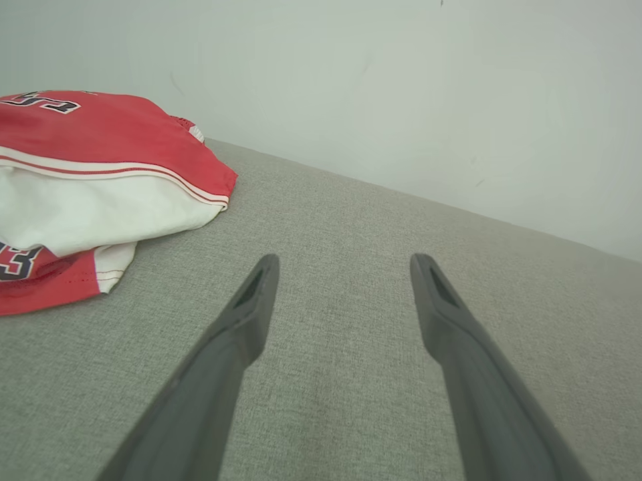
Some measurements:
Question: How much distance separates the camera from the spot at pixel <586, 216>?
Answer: roughly 59.7 centimeters

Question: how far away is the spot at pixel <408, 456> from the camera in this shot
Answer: roughly 16.7 centimeters

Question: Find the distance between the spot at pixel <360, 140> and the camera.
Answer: roughly 58.9 centimeters

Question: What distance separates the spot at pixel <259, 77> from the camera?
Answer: roughly 56.2 centimeters

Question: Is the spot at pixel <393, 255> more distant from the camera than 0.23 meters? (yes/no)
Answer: yes

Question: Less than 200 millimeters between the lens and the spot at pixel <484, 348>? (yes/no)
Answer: yes

